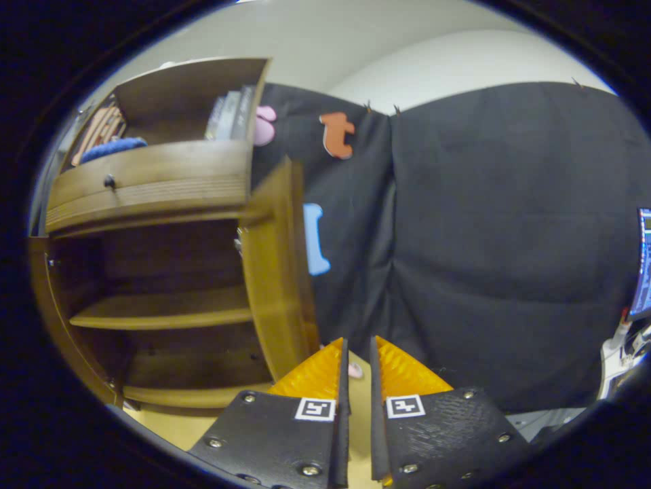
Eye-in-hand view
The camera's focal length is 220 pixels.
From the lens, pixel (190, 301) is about 450 millimeters away.
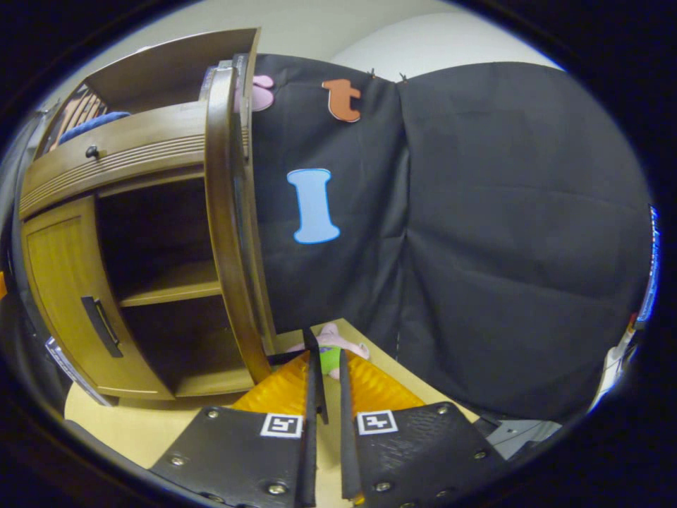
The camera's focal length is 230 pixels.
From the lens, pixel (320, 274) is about 868 millimeters away.
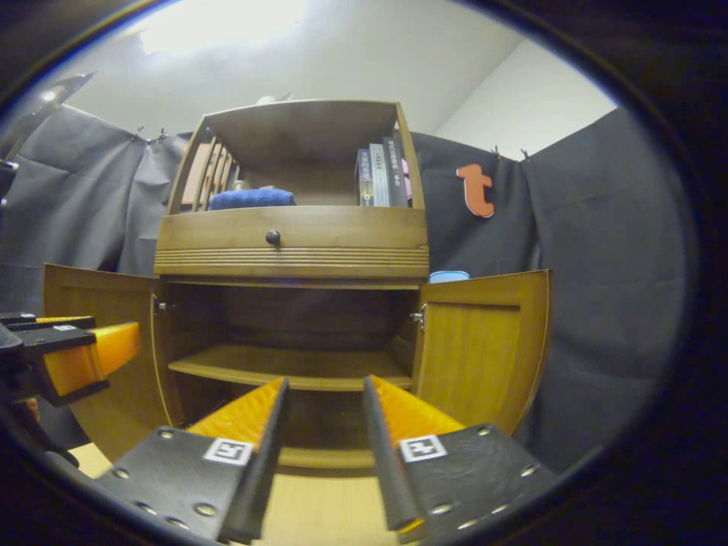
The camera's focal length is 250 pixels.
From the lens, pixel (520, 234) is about 851 millimeters away.
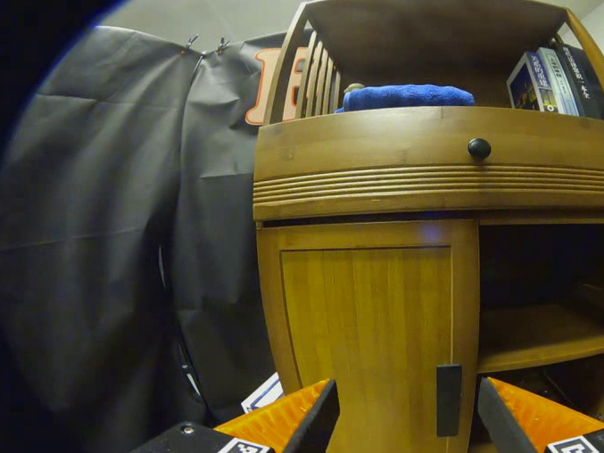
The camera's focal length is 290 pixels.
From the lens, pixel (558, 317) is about 327 millimeters away.
